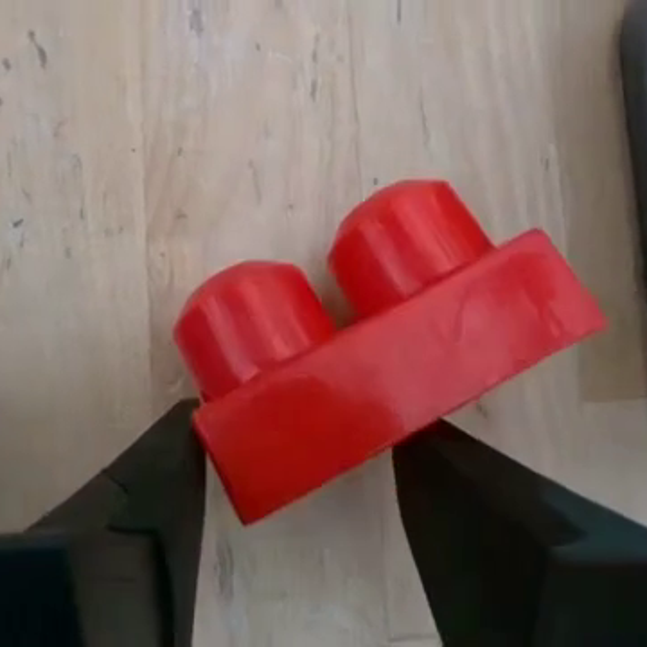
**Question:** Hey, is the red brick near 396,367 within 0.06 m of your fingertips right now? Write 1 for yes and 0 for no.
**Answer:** 1

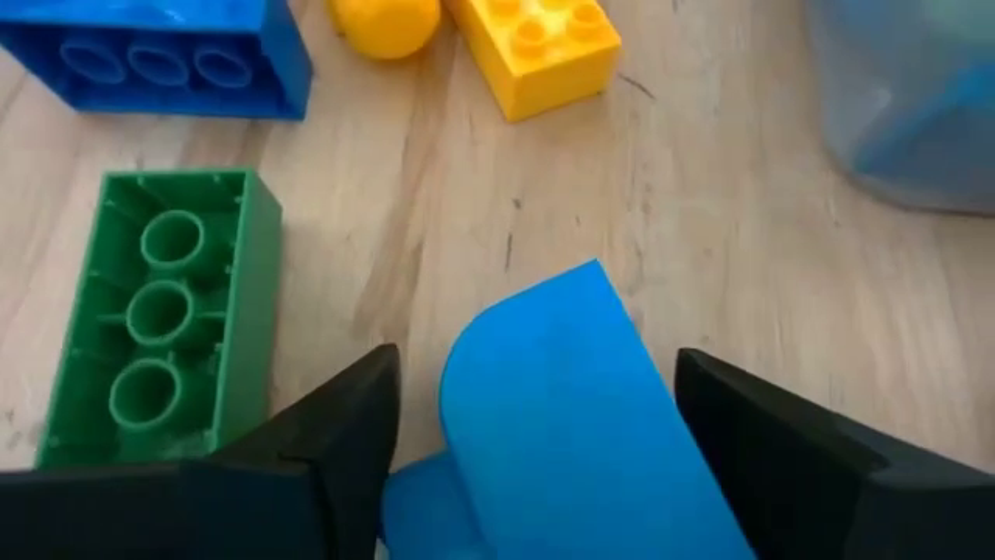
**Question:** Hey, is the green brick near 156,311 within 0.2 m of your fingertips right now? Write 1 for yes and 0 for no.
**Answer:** 1

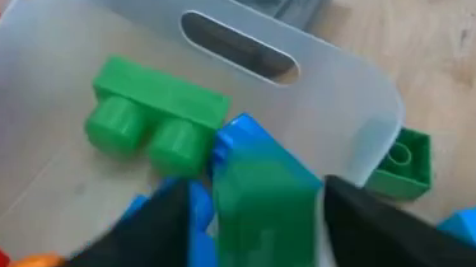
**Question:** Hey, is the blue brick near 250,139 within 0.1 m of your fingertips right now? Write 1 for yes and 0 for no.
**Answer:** 1

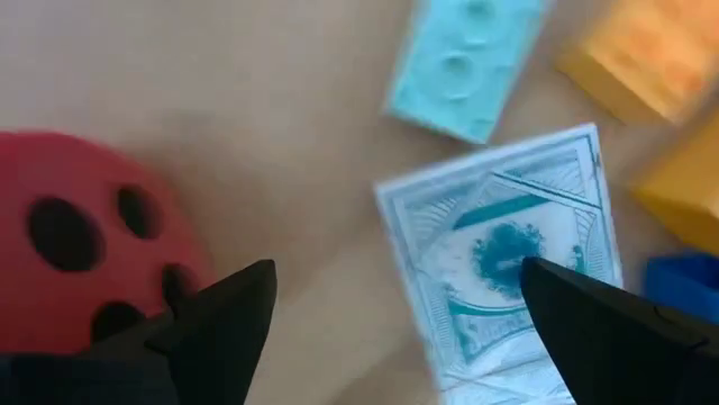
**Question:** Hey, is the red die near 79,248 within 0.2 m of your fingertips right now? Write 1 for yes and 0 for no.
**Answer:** 1

